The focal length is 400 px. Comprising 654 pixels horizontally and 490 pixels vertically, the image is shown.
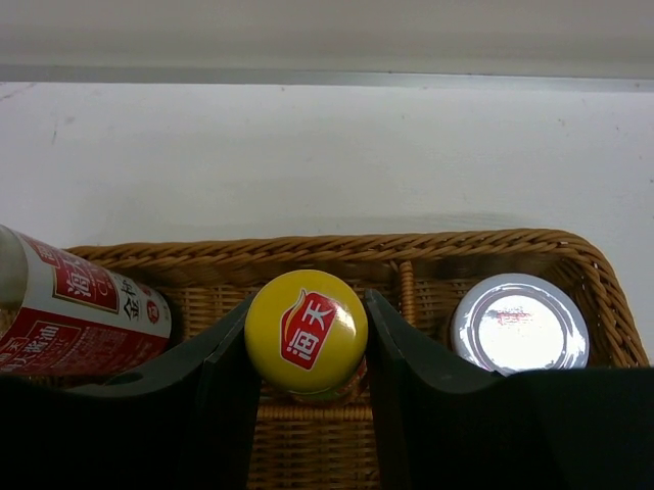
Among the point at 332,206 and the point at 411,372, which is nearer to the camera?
the point at 411,372

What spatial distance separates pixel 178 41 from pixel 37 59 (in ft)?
0.551

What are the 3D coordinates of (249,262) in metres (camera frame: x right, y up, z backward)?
(-0.052, -0.009, -0.266)

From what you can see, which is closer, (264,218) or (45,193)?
(264,218)

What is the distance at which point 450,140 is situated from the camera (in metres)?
0.347

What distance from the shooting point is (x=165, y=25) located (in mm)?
379

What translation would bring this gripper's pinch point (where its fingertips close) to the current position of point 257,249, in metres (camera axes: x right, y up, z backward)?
(-0.042, 0.019, -0.115)

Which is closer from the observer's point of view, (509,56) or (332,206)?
(332,206)

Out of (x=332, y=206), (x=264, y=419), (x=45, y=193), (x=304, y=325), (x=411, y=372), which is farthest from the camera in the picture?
(x=45, y=193)

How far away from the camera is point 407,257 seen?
253 millimetres

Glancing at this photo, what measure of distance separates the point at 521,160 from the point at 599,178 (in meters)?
0.062

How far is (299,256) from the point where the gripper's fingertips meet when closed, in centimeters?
11.3

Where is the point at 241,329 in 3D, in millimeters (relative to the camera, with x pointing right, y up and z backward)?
(-24, -23, -113)

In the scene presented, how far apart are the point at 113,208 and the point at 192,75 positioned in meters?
0.160

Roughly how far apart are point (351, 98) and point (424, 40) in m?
0.085

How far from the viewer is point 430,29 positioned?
352mm

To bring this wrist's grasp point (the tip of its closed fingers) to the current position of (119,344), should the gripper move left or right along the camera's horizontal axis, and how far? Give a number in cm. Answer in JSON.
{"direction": "left", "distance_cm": 11.0}

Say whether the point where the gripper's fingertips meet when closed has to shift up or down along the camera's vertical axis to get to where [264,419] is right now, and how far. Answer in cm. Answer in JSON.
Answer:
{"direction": "down", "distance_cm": 9.5}

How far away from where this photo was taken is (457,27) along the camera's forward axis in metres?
0.346

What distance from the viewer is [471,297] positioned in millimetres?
200

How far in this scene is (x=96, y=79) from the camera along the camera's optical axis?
41.4 cm

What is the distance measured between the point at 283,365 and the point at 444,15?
1.125ft

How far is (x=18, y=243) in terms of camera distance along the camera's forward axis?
6.34 inches

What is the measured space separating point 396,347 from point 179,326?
24.4 cm

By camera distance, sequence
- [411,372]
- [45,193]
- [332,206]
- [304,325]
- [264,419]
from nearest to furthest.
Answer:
[411,372] < [304,325] < [264,419] < [332,206] < [45,193]

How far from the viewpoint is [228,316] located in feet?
0.382

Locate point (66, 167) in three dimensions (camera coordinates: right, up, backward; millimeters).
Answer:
(-246, 76, -373)
